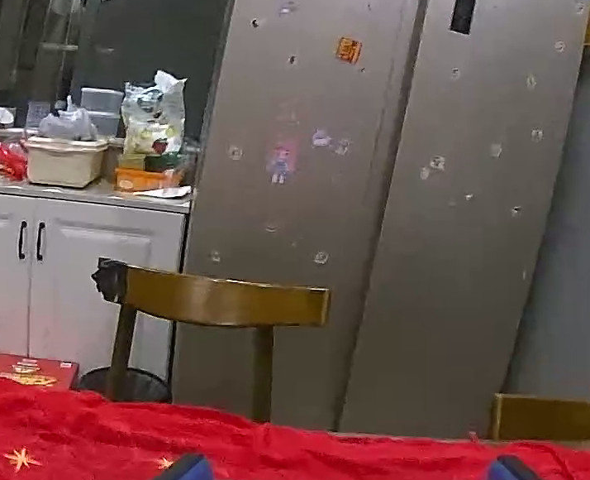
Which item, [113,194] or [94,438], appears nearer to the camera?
[94,438]

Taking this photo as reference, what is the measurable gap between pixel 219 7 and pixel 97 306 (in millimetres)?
1124

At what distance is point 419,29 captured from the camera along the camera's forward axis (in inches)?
56.75

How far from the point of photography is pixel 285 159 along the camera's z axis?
57.45 inches

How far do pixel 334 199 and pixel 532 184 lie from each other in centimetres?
54.5

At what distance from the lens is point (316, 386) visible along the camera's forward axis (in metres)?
1.58

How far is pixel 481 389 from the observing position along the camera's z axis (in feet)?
5.47

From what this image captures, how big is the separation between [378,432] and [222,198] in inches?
29.95

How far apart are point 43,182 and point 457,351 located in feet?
4.33

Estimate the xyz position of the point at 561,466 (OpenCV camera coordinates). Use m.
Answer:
(0.304, 0.254, 0.627)

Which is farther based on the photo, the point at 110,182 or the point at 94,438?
the point at 110,182

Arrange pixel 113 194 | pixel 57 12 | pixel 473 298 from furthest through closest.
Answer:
pixel 57 12 > pixel 113 194 > pixel 473 298

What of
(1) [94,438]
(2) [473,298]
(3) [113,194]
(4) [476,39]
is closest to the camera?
(1) [94,438]

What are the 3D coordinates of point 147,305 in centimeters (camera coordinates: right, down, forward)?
(-28.7, 12.2, 117.7)

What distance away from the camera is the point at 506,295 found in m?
1.63

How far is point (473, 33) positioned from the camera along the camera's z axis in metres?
1.46

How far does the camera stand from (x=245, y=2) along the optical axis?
4.475ft

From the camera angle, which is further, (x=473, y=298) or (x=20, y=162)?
(x=20, y=162)

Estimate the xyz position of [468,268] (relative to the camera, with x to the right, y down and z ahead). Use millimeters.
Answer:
(454, 70, 1588)

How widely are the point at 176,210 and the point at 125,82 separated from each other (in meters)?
0.63

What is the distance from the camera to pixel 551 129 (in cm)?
155.3

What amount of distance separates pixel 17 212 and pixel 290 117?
0.88m

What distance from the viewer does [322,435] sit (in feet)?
2.08
